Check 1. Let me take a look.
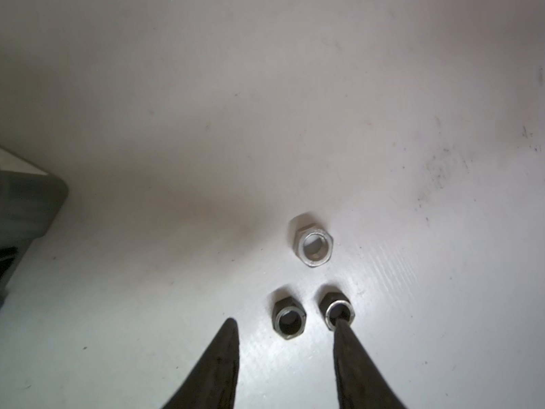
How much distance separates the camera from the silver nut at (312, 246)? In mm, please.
about 152 millimetres
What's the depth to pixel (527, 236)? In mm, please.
about 169 millimetres
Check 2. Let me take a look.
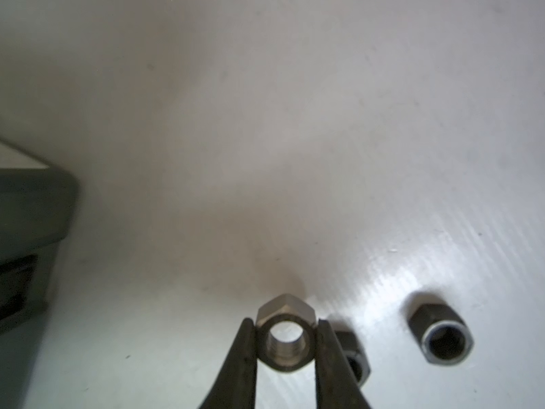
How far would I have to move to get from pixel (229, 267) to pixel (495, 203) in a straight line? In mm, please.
about 116 millimetres
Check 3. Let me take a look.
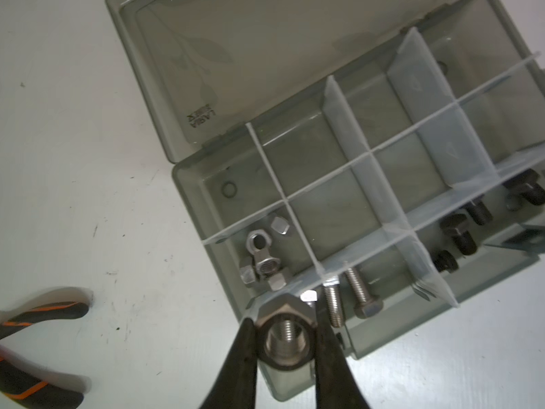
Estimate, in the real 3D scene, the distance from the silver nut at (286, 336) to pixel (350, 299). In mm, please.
about 144 millimetres
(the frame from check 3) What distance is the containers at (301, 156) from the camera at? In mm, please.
about 228 millimetres
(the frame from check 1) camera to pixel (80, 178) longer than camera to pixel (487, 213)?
no
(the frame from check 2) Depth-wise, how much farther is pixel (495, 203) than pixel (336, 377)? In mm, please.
about 21 millimetres
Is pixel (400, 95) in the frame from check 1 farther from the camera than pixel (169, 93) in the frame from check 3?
no
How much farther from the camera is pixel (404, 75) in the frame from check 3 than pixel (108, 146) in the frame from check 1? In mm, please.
61 millimetres
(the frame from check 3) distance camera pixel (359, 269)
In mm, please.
about 216 millimetres
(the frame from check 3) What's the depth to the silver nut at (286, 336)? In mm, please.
about 91 millimetres
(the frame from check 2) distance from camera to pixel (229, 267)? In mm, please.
about 111 millimetres
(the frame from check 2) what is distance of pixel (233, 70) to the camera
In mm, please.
about 95 millimetres
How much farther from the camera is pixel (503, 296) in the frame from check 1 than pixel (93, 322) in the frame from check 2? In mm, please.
42 millimetres
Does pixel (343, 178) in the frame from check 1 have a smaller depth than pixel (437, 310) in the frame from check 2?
no
